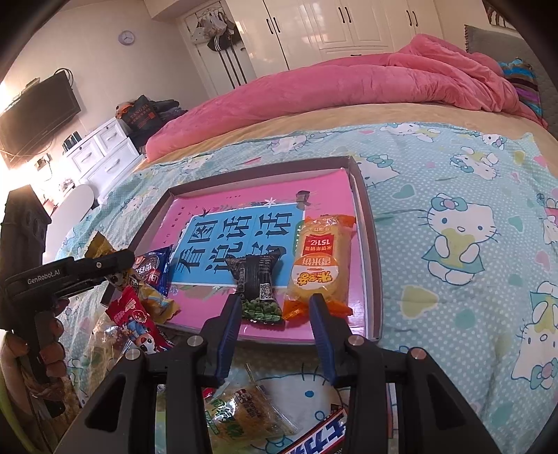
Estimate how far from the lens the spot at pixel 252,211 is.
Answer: ~268 mm
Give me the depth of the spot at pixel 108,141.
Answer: ~1045 mm
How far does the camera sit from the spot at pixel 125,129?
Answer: ~1341 mm
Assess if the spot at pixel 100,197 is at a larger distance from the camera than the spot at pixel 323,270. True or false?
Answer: true
